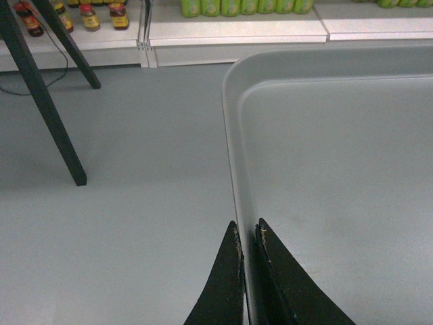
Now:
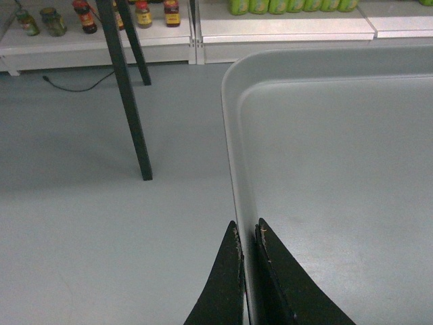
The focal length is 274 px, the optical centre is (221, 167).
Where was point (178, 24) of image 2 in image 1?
[127, 27]
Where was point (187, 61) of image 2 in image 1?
[139, 65]
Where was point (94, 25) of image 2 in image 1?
[39, 28]
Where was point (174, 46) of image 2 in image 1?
[122, 49]
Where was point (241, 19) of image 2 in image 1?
[192, 21]
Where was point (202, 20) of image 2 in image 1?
[152, 23]
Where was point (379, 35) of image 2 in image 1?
[331, 37]
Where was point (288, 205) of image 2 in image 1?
moved
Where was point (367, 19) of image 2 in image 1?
[322, 21]
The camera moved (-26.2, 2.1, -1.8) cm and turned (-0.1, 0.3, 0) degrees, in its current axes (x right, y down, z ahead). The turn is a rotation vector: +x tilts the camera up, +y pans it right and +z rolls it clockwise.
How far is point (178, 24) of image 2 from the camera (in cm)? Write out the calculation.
In image 1: (127, 27)
Lens distortion: small
Corrected for the turn = (127, 27) rotated by (0.1, -0.3, 0) degrees = (125, 26)
Disparity in x = 125 - 178 = -53 px
Pixels from centre = 125 - 221 = -96 px
Depth = (focal length * move right - pixels from centre * move ahead) / disparity = (274 * (-26.2) - (-96) * (-1.8)) / (-53) = (-7178.8 - 172.8) / (-53) = -7351.6 / (-53) = 138.7 cm
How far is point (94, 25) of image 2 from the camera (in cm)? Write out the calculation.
In image 1: (39, 28)
Lens distortion: small
Corrected for the turn = (39, 28) rotated by (0.1, -0.3, 0) degrees = (37, 27)
Disparity in x = 37 - 94 = -57 px
Pixels from centre = 37 - 221 = -184 px
Depth = (focal length * move right - pixels from centre * move ahead) / disparity = (274 * (-26.2) - (-184) * (-1.8)) / (-57) = (-7178.8 - 331.2) / (-57) = -7510 / (-57) = 131.8 cm
